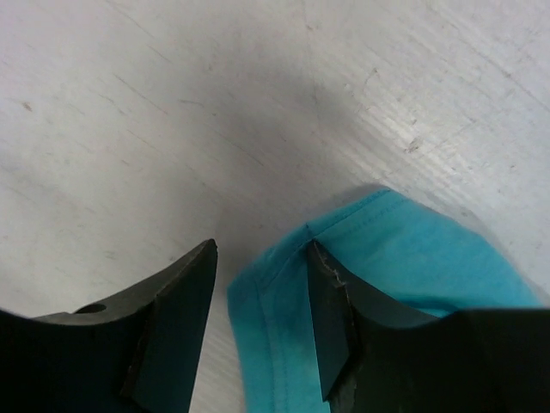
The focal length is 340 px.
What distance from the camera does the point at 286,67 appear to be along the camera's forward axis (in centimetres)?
13.4

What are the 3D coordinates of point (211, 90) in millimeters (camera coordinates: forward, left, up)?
(139, 26, 50)

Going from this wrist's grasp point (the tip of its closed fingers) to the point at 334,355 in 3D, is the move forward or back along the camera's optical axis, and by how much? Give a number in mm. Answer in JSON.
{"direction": "back", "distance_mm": 62}

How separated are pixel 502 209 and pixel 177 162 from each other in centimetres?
13.9

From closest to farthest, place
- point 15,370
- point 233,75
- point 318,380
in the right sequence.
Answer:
point 15,370 < point 233,75 < point 318,380

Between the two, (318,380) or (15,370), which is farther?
(318,380)

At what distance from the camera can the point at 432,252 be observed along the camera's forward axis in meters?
0.14

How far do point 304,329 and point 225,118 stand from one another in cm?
10.3

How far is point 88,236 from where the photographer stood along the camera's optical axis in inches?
6.40

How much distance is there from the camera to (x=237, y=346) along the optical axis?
0.547ft

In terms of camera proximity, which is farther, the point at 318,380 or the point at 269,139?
the point at 318,380

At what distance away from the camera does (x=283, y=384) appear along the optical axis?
0.17 meters

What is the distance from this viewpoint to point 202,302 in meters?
0.12

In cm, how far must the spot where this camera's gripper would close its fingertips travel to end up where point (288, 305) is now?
3.1

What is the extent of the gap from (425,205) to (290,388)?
11.1cm

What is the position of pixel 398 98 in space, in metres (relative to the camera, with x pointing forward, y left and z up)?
(0.132, -0.048, 0.044)

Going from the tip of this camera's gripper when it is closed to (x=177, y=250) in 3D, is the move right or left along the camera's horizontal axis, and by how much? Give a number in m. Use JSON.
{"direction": "left", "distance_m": 0.040}

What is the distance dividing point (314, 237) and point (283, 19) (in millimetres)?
88

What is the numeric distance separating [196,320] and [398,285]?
8.5 centimetres

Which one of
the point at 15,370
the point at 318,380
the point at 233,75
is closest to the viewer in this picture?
the point at 15,370

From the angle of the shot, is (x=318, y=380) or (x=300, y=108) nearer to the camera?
(x=300, y=108)

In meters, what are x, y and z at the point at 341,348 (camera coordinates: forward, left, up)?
(0.080, -0.016, -0.033)

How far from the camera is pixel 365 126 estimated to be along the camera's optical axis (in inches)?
5.34

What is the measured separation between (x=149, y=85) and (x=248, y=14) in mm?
51

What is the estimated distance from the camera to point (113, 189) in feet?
0.51

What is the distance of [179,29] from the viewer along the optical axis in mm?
135

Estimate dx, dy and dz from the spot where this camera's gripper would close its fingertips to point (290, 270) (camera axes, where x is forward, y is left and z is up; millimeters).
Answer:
(3, -13, -10)
